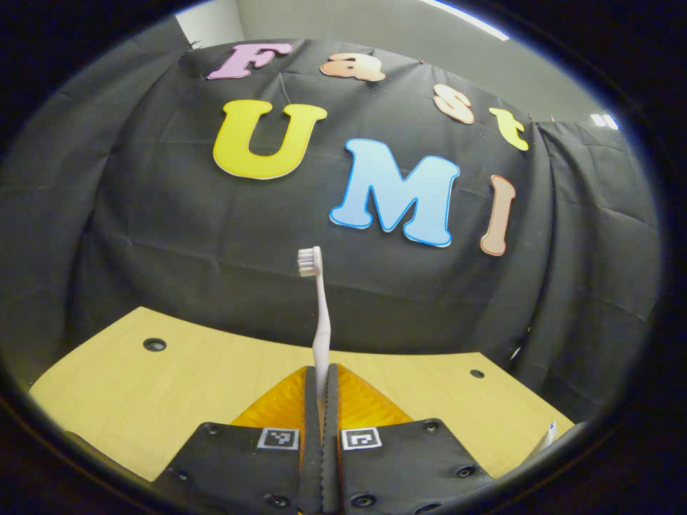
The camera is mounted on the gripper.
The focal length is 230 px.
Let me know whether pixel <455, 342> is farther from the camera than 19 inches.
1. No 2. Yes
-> 2
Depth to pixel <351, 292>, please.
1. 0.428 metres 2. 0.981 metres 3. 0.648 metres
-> 3
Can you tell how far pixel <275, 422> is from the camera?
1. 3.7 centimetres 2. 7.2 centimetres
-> 2
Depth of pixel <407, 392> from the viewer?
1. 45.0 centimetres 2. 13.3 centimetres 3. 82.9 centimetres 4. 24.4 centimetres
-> 1
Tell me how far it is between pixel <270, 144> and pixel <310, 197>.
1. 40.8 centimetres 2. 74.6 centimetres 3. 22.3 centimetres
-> 3
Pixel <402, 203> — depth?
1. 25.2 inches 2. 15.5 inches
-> 1
